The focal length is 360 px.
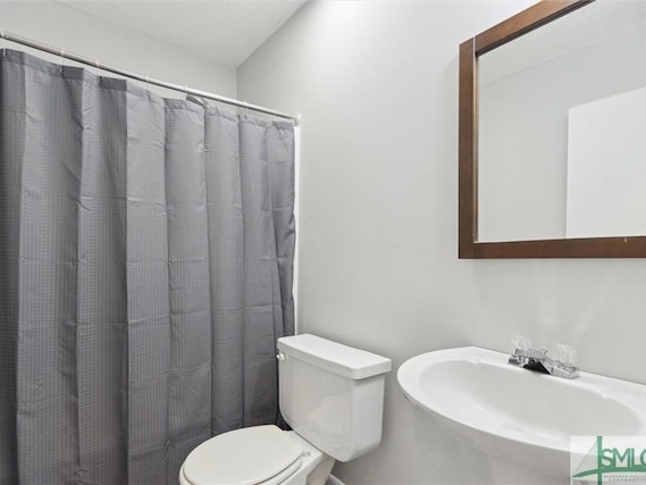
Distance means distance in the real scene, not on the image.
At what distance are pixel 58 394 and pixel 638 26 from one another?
2083mm

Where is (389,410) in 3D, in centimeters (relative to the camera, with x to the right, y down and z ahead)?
(27, 67, 144)

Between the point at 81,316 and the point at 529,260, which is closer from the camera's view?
the point at 529,260

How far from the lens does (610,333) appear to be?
35.0 inches

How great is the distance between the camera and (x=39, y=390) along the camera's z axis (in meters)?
1.28

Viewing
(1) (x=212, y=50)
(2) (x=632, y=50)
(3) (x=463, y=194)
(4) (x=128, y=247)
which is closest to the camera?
(2) (x=632, y=50)

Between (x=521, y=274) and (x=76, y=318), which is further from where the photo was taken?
(x=76, y=318)

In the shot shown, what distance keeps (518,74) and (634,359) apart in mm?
833

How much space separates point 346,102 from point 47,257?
1.35 meters

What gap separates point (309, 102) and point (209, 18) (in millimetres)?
757

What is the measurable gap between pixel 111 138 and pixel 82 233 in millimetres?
397

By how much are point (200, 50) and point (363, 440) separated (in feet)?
7.81

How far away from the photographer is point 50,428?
1303 millimetres

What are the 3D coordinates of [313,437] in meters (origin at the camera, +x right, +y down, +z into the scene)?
(-0.04, 0.77, 1.43)

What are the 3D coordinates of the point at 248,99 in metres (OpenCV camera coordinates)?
(-0.50, -0.95, 2.41)

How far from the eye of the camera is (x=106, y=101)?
4.69ft

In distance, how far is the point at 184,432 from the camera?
156 cm

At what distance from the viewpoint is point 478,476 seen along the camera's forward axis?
113 centimetres

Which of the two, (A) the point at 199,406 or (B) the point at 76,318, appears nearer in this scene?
(B) the point at 76,318

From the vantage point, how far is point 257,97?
2309mm

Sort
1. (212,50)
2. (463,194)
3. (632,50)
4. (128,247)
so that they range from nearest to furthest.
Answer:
(632,50) → (463,194) → (128,247) → (212,50)

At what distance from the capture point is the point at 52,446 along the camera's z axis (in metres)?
1.31

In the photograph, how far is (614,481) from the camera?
0.68 metres
